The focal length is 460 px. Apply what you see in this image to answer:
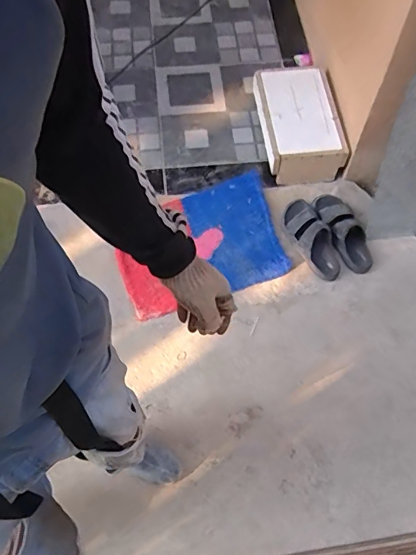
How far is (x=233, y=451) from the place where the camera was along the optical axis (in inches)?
54.94

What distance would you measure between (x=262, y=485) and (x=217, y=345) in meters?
0.496

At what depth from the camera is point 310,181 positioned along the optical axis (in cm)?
195.0

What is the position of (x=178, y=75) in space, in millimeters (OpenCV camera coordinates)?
(-133, -896, 2270)

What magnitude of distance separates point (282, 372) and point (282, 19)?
6.295 ft

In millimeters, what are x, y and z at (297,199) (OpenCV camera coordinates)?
(350, -292, 1869)

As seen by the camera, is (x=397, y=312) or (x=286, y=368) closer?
(x=286, y=368)

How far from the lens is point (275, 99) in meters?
1.950

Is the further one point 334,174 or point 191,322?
point 334,174

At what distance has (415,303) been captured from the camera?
1.811m

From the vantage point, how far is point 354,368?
1.590m

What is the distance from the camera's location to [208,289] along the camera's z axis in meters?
0.621

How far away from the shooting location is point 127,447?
2.251 ft

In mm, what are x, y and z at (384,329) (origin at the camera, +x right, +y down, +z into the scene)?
(653, 199, 1696)

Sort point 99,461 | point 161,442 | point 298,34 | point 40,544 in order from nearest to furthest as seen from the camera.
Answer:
1. point 40,544
2. point 99,461
3. point 161,442
4. point 298,34

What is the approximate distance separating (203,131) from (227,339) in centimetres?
94.3

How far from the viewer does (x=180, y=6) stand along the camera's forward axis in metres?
2.537

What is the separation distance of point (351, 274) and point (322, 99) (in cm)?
73.9

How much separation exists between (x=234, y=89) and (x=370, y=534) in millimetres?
1899

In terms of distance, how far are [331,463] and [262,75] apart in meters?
1.577

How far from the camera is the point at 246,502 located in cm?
130.8

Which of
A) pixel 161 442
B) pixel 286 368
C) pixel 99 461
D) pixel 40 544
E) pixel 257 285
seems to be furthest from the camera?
pixel 257 285

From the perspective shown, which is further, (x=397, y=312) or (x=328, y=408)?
(x=397, y=312)
